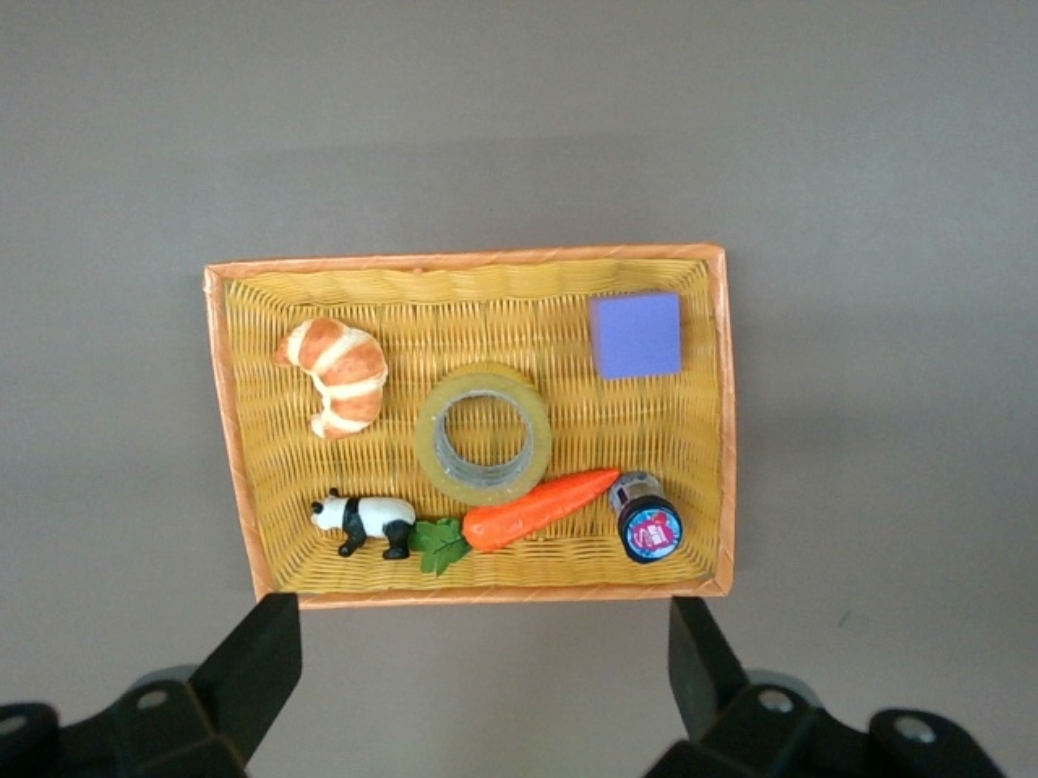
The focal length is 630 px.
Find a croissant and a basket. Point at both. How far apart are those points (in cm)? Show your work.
Croissant: at (344, 360), depth ≈ 49.5 cm
Basket: at (441, 312), depth ≈ 53.8 cm
Difference in the image plane ≈ 8.4 cm
Depth difference = 53.8 − 49.5 = 4.3 cm
Straight-line distance = √(difference in the image plane² + depth difference²) = √(8.4² + 4.3²) = 9.4 cm
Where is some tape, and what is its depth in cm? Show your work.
Pixel: (474, 485)
Edge pixels: (416, 434), (550, 434)
Size in the image = 550 − 416 = 134 px
Real size ≈ 10.8 cm
Depth = focal length × real size ÷ size in the image = 630 × 10.8 ÷ 134 = 50.8 cm
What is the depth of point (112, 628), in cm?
59.0
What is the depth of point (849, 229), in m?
0.530
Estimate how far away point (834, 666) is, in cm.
59.9
